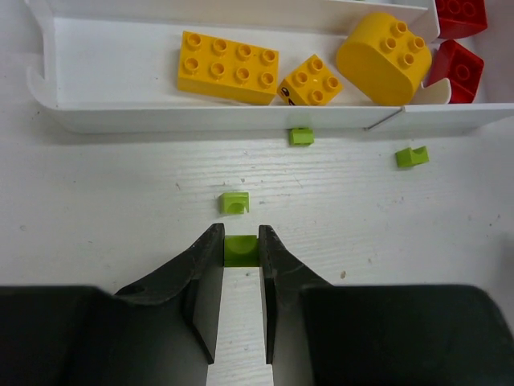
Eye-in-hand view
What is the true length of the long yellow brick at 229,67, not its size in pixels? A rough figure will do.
6 cm
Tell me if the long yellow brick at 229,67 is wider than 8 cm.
no
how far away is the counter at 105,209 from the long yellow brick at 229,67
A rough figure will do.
12 cm
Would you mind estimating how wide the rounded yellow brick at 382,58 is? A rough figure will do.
6 cm
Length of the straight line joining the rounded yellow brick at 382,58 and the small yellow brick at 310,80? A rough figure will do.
5 cm
